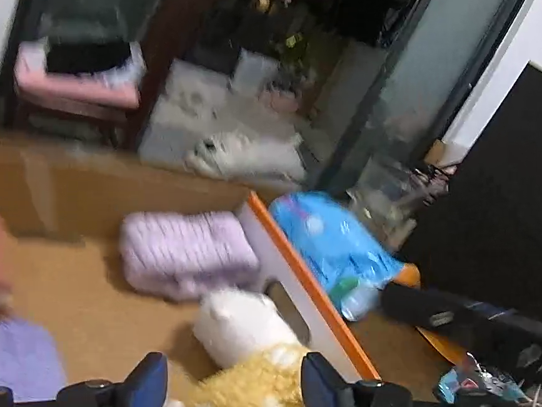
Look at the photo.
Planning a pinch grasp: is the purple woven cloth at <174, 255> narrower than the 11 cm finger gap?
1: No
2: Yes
2

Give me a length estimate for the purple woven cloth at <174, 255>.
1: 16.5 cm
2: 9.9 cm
2

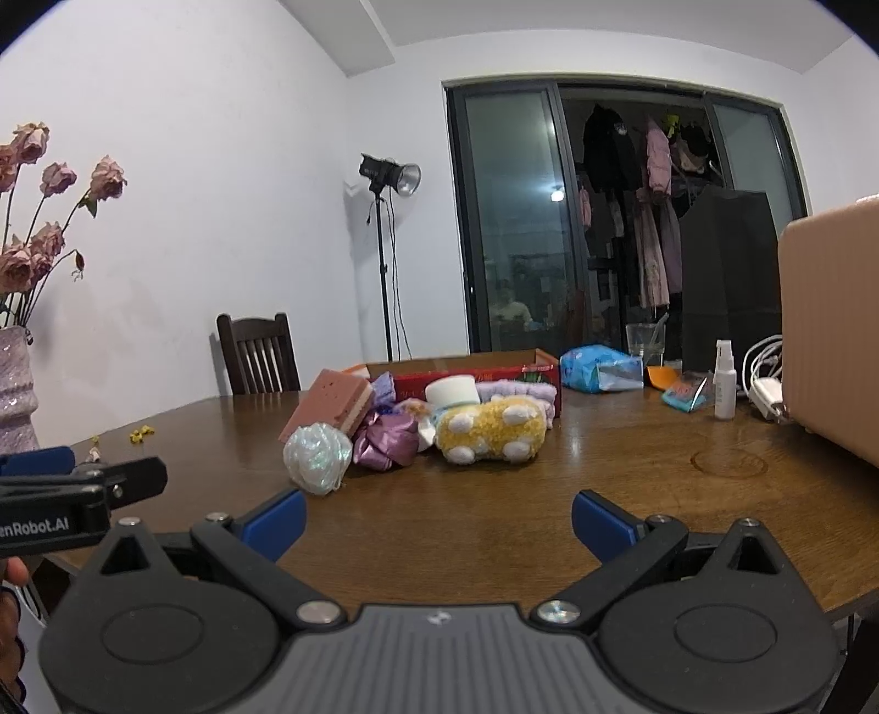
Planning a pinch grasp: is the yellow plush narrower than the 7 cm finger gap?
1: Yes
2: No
1

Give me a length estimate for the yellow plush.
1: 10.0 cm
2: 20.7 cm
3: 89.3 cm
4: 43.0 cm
1

